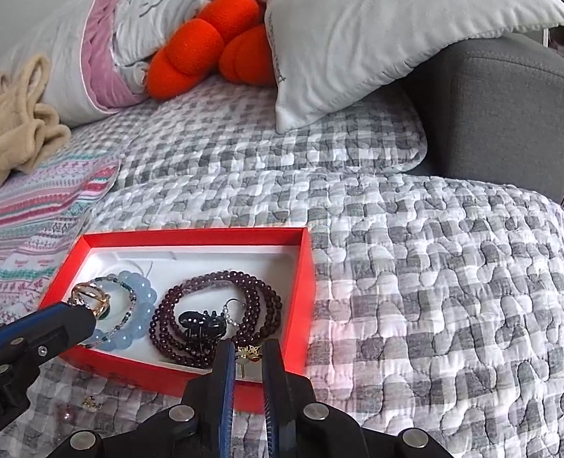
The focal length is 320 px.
[INFO] lens-to-pixel (384, 16) distance: 0.277 m
[INFO] lens-to-pixel (346, 387) distance: 0.168 m
[INFO] farther from viewpoint the small gold earring near (249, 353) vs pixel (65, 277): Pixel (65, 277)
[INFO] closer: pixel (81, 427) or pixel (413, 118): Pixel (81, 427)
[INFO] real distance pixel (298, 49) to the small gold earring near (249, 353): 0.346 m
[INFO] 3D dist pixel (81, 427) to pixel (52, 345): 0.097 m
[INFO] pixel (298, 49) behind pixel (52, 345) (depth): 0.231 m
